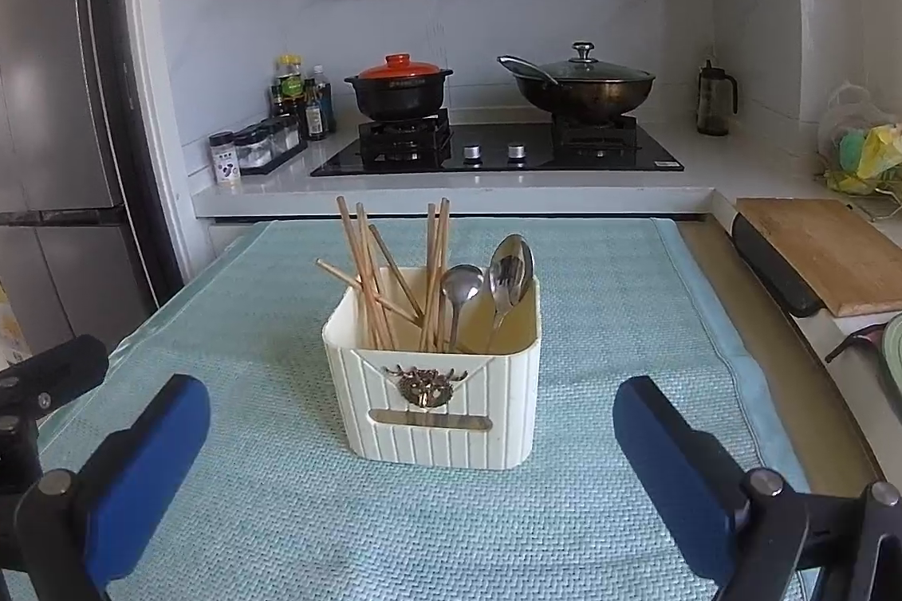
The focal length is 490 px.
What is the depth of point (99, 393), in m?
0.474
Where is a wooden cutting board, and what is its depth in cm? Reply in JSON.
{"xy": [805, 229], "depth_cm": 50.2}
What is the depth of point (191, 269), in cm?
97.5
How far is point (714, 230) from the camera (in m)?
0.705
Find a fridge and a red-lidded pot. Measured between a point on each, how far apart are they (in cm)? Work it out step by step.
Fridge: pixel (33, 127), depth ≈ 94.9 cm
Red-lidded pot: pixel (406, 88), depth ≈ 103.0 cm
Difference across the image ≈ 93.9 cm
Depth difference = 103.0 - 94.9 = 8.1 cm
Total distance = √(difference across the image² + depth difference²) = √(93.9² + 8.1²) = 94.2 cm
